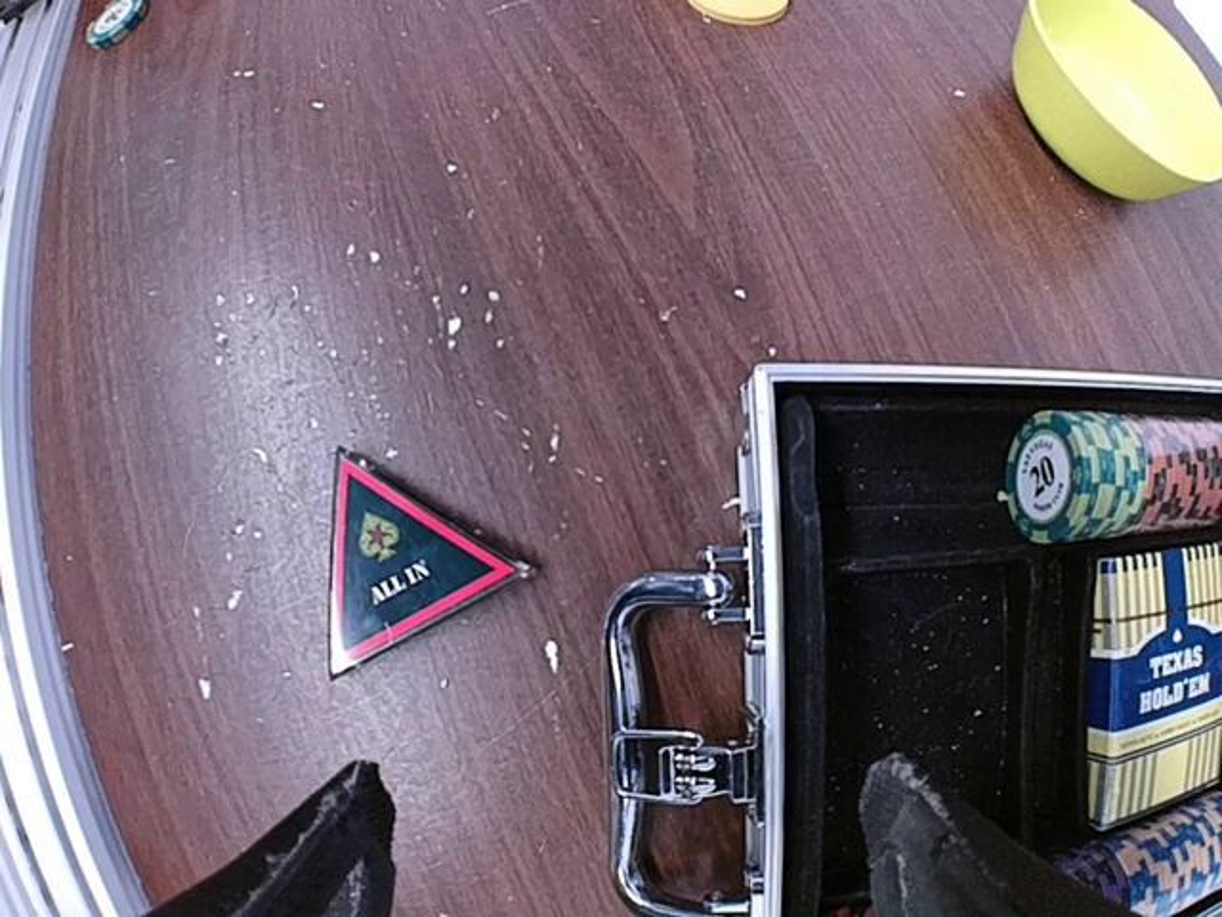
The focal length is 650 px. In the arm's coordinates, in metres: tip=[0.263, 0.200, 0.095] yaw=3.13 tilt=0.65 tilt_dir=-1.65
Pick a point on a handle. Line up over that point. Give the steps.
Handle: pixel (659, 765)
Going straight down, the gripper lands at: (617, 719)
Offset right in the picture ≈ 0.010 m
Offset up in the picture ≈ -0.011 m
Picture right, in the arm's axes = (cos(yaw), sin(yaw)) = (cos(3.13), sin(3.13)) = (-1.000, 0.012)
Picture up, in the arm's axes = (-sin(yaw), cos(yaw)) = (-0.012, -1.000)
Move = offset right * picture right + offset up * picture up = 0.010 * (-1.000, 0.012) + (-0.011) * (-0.012, -1.000) = (-0.010, 0.011) m
Goal = tip + move = (0.263, 0.200) + (-0.010, 0.011) = (0.253, 0.211) m
Length of the move = sqrt((-0.010)^2 + 0.011^2) = 0.015 m
Lined up already (within 0.02 m)? 0.015 < 0.02, so yes
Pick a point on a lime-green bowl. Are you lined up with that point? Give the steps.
Lime-green bowl: pixel (1114, 94)
Going straight down, the gripper lands at: (617, 719)
Offset right in the picture ≈ 0.240 m
Offset up in the picture ≈ 0.245 m
Picture right, in the arm's axes = (cos(yaw), sin(yaw)) = (cos(3.13), sin(3.13)) = (-1.000, 0.012)
Picture up, in the arm's axes = (-sin(yaw), cos(yaw)) = (-0.012, -1.000)
Move = offset right * picture right + offset up * picture up = 0.240 * (-1.000, 0.012) + 0.245 * (-0.012, -1.000) = (-0.243, -0.242) m
Goal = tip + move = (0.263, 0.200) + (-0.243, -0.242) = (0.020, -0.042) m
Length of the move = sqrt((-0.243)^2 + (-0.242)^2) = 0.343 m
Lined up (within 0.02 m)? 0.343 >= 0.02, so no
